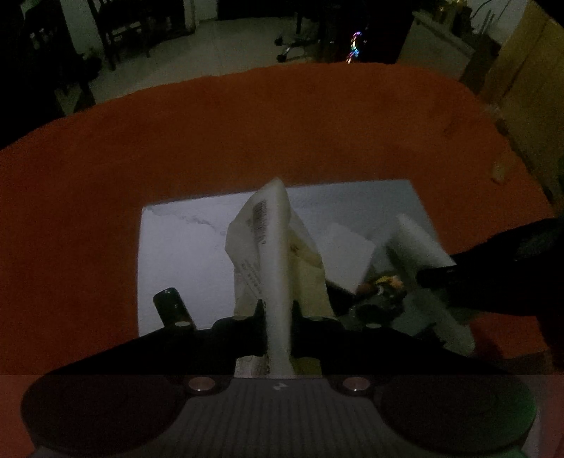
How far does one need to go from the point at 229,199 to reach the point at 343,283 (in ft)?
0.55

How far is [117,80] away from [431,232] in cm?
208.4

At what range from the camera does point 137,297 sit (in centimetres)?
25.5

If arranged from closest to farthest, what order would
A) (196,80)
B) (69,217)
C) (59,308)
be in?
(59,308), (69,217), (196,80)

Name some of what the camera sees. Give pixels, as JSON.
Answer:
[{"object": "crumpled cream plastic package", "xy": [278, 246]}]

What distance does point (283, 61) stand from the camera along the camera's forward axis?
4.537ft

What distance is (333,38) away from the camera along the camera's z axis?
1161 millimetres

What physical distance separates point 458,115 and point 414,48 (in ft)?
1.87

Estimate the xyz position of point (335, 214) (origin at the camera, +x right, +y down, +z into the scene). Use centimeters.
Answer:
(6.4, -3.5, 30.7)

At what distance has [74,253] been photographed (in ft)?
0.92

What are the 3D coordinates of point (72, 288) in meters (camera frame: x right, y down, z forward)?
(-0.273, 0.059, 0.259)

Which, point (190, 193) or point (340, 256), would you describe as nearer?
point (340, 256)

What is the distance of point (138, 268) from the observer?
26.9 centimetres

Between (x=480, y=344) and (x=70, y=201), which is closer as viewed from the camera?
(x=480, y=344)

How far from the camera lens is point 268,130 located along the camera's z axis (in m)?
0.40

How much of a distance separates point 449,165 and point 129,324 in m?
0.56

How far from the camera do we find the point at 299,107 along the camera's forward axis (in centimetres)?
43.9

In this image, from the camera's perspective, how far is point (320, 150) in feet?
1.27
